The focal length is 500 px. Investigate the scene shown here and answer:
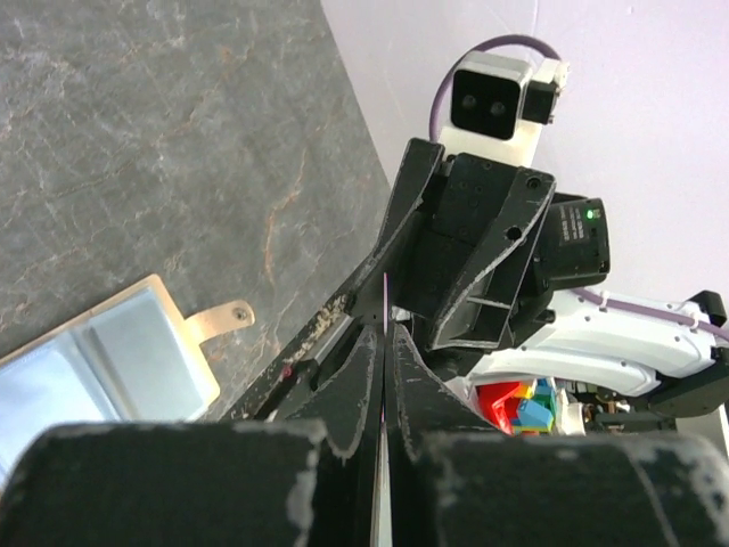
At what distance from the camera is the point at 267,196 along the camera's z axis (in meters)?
0.488

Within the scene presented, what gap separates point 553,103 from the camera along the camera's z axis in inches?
10.76

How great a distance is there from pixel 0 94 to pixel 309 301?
0.299 m

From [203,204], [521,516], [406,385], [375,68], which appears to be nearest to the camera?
[521,516]

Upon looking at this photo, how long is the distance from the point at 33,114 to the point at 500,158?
0.930 ft

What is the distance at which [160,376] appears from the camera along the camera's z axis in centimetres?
33.8

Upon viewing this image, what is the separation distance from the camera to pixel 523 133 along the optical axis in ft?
0.950

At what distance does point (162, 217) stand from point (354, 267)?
0.274 meters

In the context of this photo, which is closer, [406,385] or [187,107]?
[406,385]

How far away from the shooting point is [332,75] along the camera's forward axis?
65.6 cm

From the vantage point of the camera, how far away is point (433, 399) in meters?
0.088

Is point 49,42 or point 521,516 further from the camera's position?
point 49,42

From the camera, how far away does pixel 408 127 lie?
2.394 ft

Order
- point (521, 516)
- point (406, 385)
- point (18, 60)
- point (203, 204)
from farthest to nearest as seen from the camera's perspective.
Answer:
point (203, 204)
point (18, 60)
point (406, 385)
point (521, 516)

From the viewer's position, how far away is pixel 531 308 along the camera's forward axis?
0.382 metres

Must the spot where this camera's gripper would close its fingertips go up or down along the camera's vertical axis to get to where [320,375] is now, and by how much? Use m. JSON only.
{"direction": "down", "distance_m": 0.082}

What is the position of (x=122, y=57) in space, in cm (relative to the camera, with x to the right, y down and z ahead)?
(-17.7, -15.9, 37.1)

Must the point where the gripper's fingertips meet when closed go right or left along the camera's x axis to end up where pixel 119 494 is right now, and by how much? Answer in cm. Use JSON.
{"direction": "left", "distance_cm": 2.2}

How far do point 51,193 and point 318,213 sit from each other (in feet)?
0.953

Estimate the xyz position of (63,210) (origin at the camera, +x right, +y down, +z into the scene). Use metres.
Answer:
(-0.184, -0.039, 0.311)

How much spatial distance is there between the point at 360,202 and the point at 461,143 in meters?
0.364

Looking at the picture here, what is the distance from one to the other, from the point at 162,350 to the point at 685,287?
708 millimetres

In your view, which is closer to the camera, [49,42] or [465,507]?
[465,507]

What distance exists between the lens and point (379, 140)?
29.59 inches

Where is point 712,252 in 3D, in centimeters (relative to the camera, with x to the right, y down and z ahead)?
(49.4, -3.0, 66.8)

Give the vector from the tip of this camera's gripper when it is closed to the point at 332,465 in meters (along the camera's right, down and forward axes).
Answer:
(-0.009, -0.003, -0.109)

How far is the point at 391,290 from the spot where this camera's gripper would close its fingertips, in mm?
108
